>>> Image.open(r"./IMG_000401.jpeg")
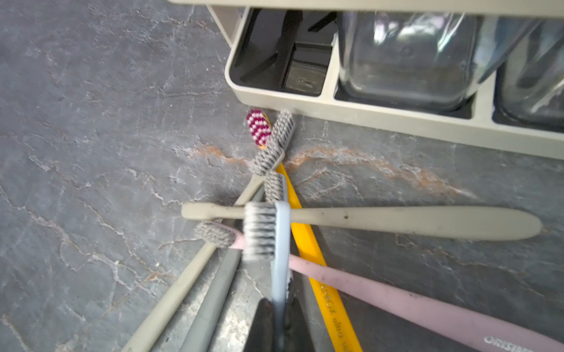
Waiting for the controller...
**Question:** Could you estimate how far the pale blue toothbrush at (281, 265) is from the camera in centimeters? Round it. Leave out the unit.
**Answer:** 8

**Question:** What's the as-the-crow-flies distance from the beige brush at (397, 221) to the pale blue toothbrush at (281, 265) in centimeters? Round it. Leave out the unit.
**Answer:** 7

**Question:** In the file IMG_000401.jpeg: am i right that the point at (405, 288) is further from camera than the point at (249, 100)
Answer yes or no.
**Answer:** no

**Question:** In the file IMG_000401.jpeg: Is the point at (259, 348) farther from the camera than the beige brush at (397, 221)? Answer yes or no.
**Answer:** no

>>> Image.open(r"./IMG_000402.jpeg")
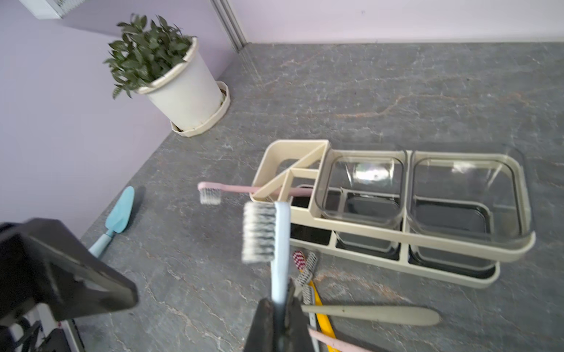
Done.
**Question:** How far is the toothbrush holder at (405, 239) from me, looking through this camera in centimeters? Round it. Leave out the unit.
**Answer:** 21

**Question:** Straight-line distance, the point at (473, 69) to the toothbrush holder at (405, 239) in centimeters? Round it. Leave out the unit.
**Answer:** 33

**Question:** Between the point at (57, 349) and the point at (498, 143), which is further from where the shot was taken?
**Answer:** point at (57, 349)

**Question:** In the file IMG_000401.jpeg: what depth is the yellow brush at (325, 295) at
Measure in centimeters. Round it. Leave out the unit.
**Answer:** 13

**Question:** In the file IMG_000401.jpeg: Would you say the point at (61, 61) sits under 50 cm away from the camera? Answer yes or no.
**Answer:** yes

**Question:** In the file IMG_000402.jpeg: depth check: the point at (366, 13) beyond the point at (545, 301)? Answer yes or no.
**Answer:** yes

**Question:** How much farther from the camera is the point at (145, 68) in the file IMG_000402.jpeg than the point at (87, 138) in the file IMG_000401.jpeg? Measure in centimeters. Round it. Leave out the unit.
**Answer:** 24

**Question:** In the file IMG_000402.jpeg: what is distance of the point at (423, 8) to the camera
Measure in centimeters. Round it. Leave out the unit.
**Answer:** 43

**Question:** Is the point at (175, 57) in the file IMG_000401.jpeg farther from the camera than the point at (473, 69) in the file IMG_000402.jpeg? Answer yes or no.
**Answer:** no

